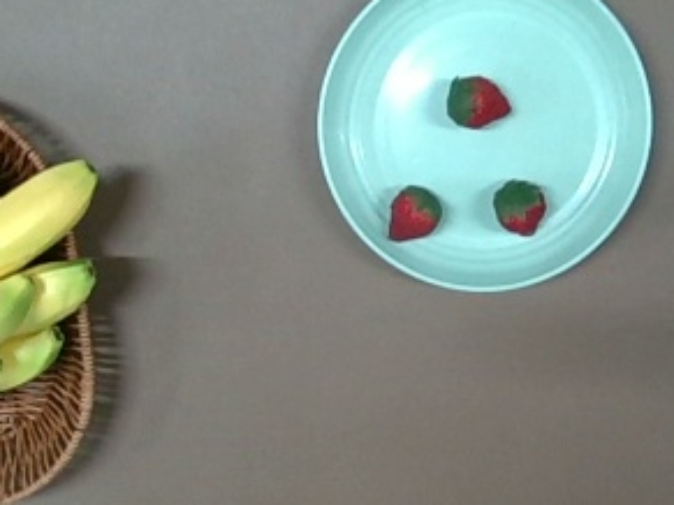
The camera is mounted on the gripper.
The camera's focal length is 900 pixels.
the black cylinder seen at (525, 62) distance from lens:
not in the image
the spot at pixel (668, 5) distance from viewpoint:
52.4 cm
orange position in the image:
can't see any orange
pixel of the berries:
(411, 214)
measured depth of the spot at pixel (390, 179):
56.0 cm
